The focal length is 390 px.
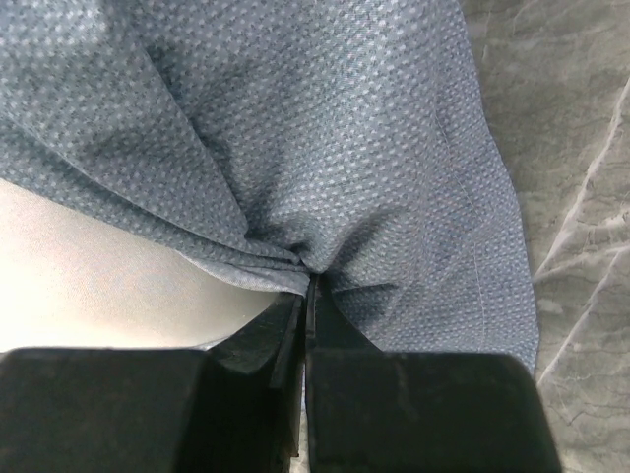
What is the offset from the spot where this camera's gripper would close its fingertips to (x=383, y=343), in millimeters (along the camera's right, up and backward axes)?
(29, -24, -2)

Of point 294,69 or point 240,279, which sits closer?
point 294,69

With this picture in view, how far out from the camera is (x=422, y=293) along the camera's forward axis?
14.4cm

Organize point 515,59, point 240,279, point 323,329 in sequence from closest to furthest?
point 323,329 < point 240,279 < point 515,59

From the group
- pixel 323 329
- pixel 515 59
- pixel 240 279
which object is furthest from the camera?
pixel 515 59

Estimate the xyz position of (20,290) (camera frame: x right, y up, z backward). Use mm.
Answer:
(-110, -20, -138)

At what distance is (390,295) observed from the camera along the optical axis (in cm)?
13.5

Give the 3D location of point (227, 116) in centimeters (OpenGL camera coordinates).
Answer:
(-2.5, 3.2, -10.3)

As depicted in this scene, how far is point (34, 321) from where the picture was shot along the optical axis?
0.474 ft

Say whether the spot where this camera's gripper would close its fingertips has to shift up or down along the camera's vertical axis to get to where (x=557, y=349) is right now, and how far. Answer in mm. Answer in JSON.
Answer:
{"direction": "down", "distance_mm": 29}

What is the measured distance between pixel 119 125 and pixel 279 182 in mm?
44

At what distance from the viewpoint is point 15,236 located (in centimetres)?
12.9

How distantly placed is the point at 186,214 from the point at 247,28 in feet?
0.164

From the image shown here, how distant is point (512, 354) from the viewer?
0.159 metres

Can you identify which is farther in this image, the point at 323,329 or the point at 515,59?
the point at 515,59

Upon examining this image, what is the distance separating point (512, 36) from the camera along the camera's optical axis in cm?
14.8

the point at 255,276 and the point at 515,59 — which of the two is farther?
the point at 515,59

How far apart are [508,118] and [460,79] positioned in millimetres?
42

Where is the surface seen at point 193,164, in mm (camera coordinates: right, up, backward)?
(-35, 19, -105)

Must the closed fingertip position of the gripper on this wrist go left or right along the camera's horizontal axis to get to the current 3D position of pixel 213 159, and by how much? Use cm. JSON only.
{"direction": "left", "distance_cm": 2.5}

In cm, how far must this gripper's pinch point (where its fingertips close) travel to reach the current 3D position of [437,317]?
5.2

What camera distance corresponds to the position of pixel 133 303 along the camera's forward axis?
0.145 meters

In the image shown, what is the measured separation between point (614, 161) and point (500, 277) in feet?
0.189

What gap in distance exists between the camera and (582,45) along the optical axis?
0.137 meters

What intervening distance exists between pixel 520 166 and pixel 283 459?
137 mm

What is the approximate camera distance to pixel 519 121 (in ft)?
0.498
